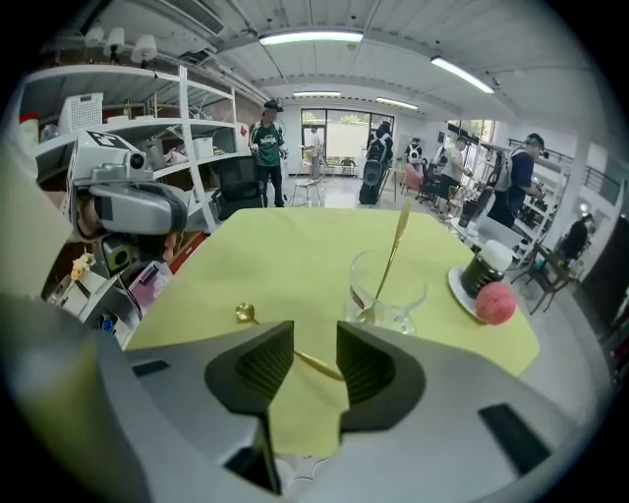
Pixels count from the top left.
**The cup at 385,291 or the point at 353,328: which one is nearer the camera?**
point at 353,328

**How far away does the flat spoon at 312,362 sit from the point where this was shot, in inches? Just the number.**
6.0

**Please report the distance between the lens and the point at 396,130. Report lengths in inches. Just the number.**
126.8

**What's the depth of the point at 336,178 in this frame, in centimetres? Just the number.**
423.4

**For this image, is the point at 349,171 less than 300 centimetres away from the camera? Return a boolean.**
False

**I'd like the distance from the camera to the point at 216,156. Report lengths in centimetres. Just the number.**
127.9

